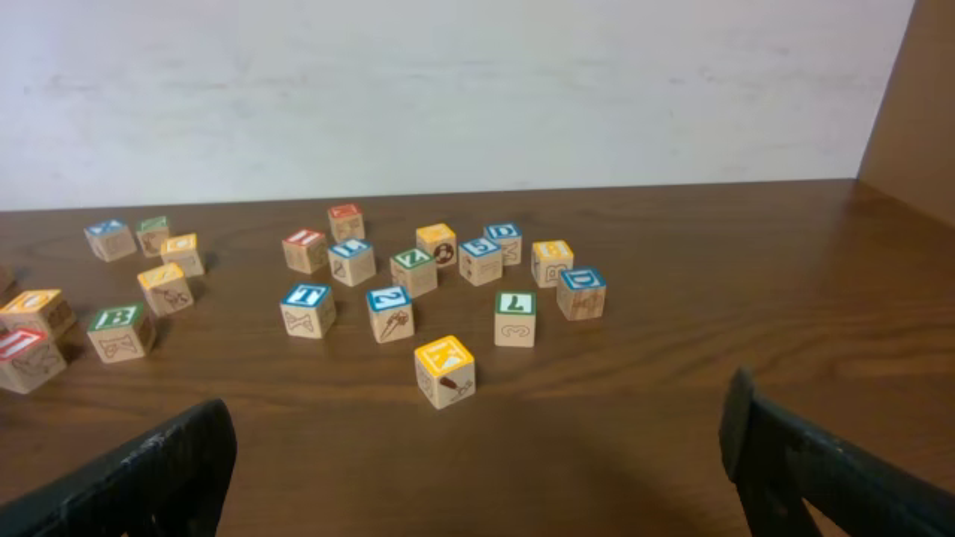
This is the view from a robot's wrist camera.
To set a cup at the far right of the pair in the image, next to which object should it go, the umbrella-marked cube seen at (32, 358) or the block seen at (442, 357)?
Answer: The block
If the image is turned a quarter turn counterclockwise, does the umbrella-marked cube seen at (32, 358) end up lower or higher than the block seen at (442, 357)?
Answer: Lower
